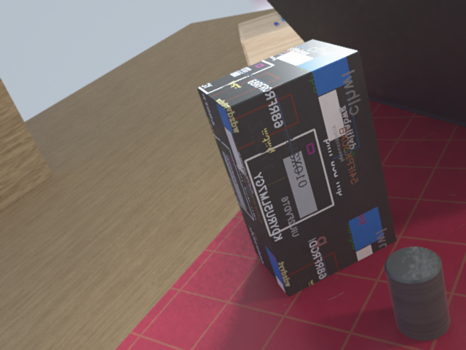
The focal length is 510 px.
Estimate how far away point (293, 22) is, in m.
0.618
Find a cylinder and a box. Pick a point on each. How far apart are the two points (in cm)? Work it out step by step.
Cylinder: pixel (418, 293), depth ≈ 31.1 cm
Box: pixel (303, 160), depth ≈ 36.3 cm
Offset in the image plane ≈ 10.3 cm
Depth offset = 36.3 - 31.1 = 5.2 cm
Total distance = √(offset in the image plane² + depth offset²) = √(10.3² + 5.2²) = 11.5 cm
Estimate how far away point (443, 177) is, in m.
0.478
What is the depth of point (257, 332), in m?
0.383
